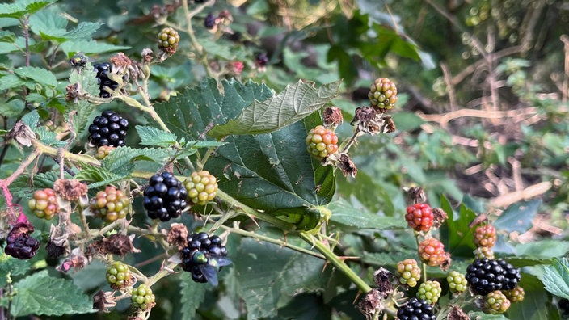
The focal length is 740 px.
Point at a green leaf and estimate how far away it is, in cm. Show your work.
Position in the image: (252, 155)
Opposite edges: (178, 95), (325, 204)
Size in pixels = sqrt((325 - 178)^2 + (204 - 95)^2) = 183 px
True size ≈ 8.1 cm
Depth = focal length * true size / size in pixels = 740 * 8.1 / 183 = 32.8 cm
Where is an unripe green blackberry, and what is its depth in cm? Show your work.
Position in the image: (110, 204)
Opposite edges: (89, 203), (130, 205)
Size in pixels = sqrt((130 - 89)^2 + (205 - 203)^2) = 41 px
True size ≈ 1.5 cm
Depth = focal length * true size / size in pixels = 740 * 1.5 / 41 = 27.1 cm
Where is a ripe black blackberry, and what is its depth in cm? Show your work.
Position in the image: (491, 275)
Opposite edges: (465, 276), (520, 276)
Size in pixels = 520 - 465 = 55 px
True size ≈ 2.4 cm
Depth = focal length * true size / size in pixels = 740 * 2.4 / 55 = 32.3 cm
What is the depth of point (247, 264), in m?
0.391
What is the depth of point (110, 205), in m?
0.262
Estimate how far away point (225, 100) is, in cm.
33.0
